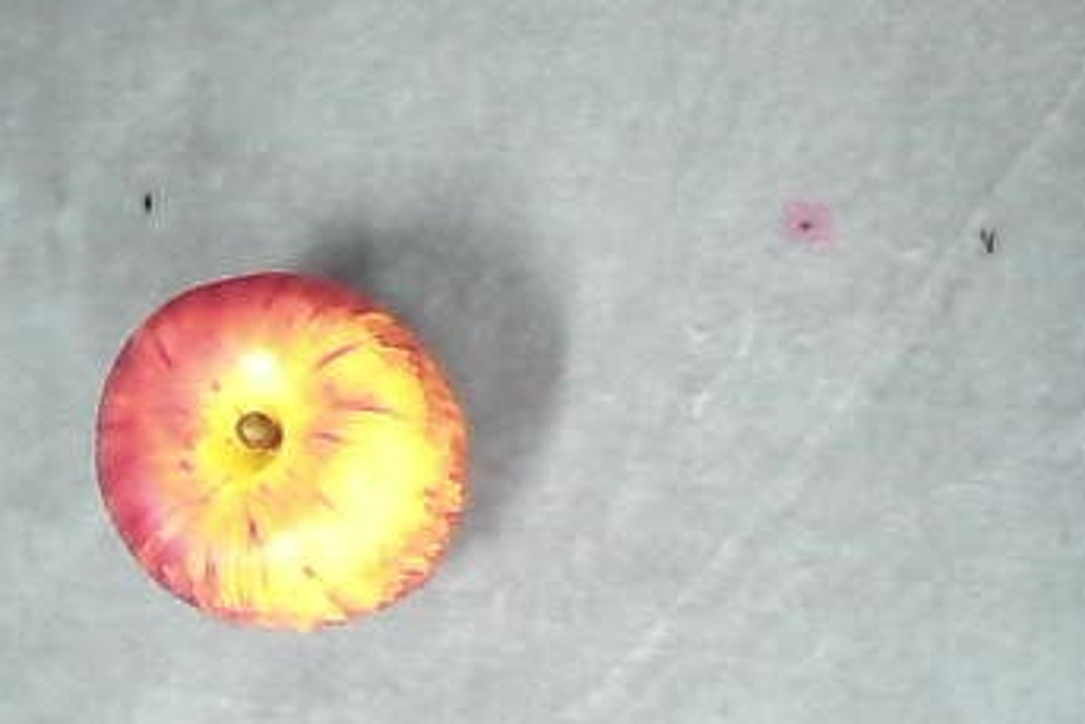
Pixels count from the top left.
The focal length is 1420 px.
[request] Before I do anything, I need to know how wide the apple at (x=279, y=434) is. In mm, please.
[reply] 75
